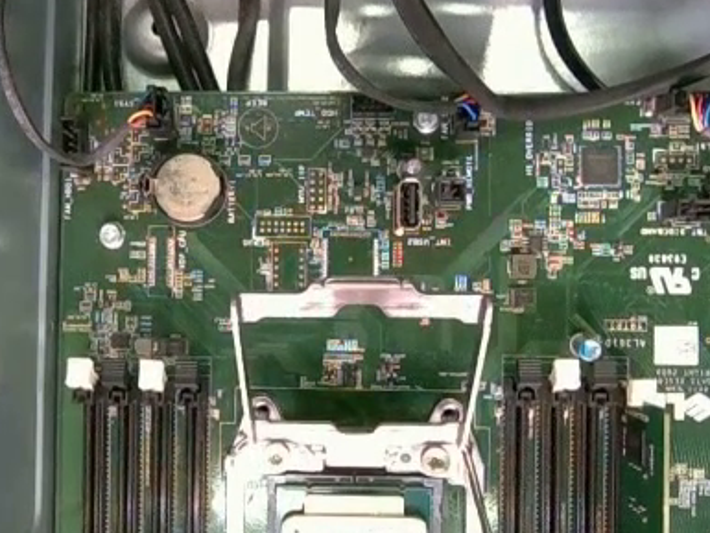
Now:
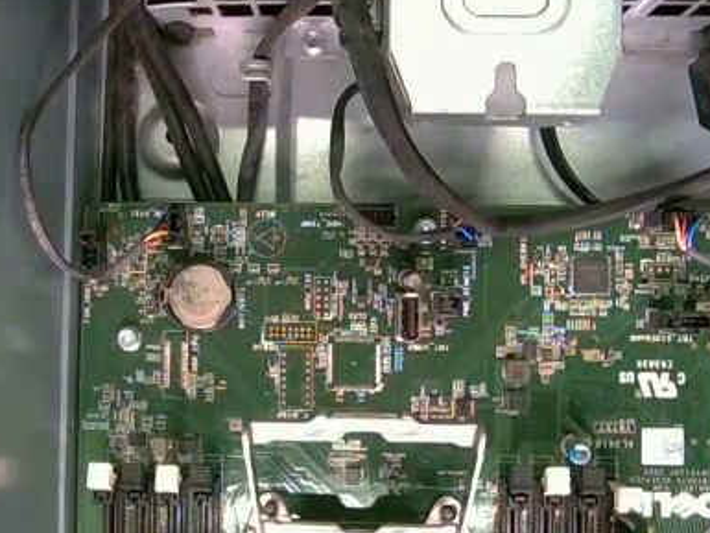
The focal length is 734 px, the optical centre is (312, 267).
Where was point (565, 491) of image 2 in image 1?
[574, 385]
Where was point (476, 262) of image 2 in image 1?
[479, 153]
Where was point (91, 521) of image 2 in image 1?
[71, 423]
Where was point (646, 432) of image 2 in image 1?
[658, 330]
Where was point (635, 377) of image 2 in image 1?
[647, 272]
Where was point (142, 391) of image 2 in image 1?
[126, 291]
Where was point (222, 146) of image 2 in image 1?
[211, 40]
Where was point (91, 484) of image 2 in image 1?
[70, 382]
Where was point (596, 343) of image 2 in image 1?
[606, 237]
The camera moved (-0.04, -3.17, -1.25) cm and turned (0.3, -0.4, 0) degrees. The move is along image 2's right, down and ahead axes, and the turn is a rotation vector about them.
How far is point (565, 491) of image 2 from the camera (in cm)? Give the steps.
In image 1: (574, 385)
Lens distortion: small
Corrected for the turn = (574, 385) rotated by (-0.3, 0.4, 0) degrees = (580, 389)
Shift in y = 389 - 491 = -102 px
Pixels from centre = 389 - 267 = 122 px
Depth = (focal length * move down - pixels from centre * move ahead) / shift = (734 * (-3.17) - 122 * (-1.25)) / (-102) = (-2326.78 - (-152.5)) / (-102) = -2174.28 / (-102) = 21.3 cm
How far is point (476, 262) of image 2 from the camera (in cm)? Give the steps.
In image 1: (479, 153)
Lens distortion: small
Corrected for the turn = (479, 153) rotated by (-0.3, 0.4, 0) degrees = (484, 157)
Shift in y = 157 - 262 = -105 px
Pixels from centre = 157 - 267 = -110 px
Depth = (focal length * move down - pixels from centre * move ahead) / shift = (734 * (-3.17) - (-110) * (-1.25)) / (-105) = (-2326.78 - 137.5) / (-105) = -2464.28 / (-105) = 23.5 cm
